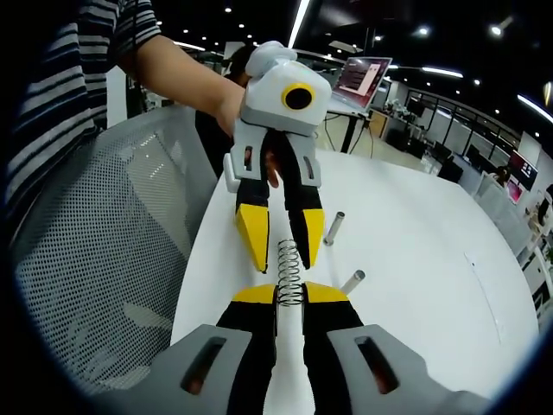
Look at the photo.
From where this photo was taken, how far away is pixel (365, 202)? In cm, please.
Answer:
37.4 centimetres.
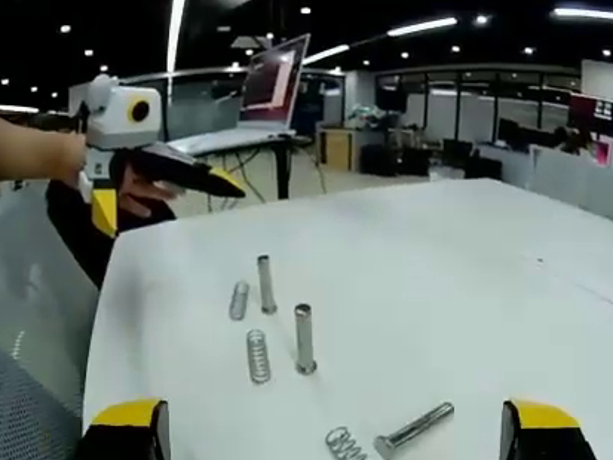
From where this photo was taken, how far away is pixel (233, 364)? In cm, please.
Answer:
23.3 centimetres.
